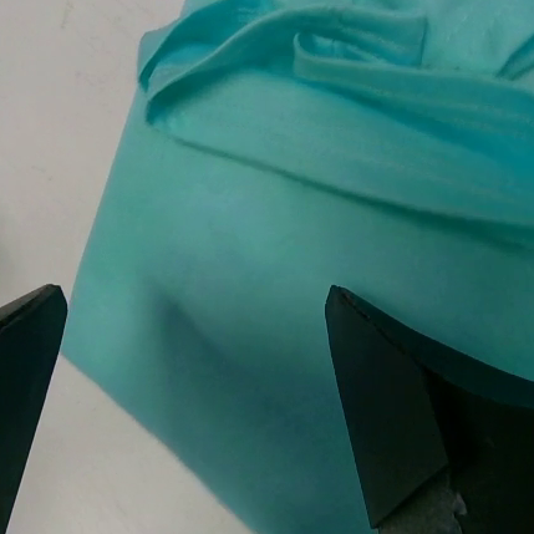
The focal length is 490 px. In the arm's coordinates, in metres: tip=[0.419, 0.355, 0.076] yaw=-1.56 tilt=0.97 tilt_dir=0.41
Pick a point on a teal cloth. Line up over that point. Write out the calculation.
Teal cloth: pixel (374, 116)
Where the gripper would land: (267, 281)
Offset right in the picture ≈ 0.046 m
Offset up in the picture ≈ 0.059 m
Picture right, in the arm's axes = (cos(yaw), sin(yaw)) = (cos(-1.56), sin(-1.56)) = (0.011, -1.000)
Picture up, in the arm's axes = (-sin(yaw), cos(yaw)) = (1.000, 0.011)
Move = offset right × picture right + offset up × picture up = 0.046 × (0.011, -1.000) + 0.059 × (1.000, 0.011) = (0.060, -0.045) m
Goal = tip + move = (0.419, 0.355) + (0.060, -0.045) = (0.479, 0.310) m
Length of the move = √(0.060² + (-0.045)²) = 0.075 m
Already lined up (within 0.02 m)? 0.075 ≥ 0.02, so no
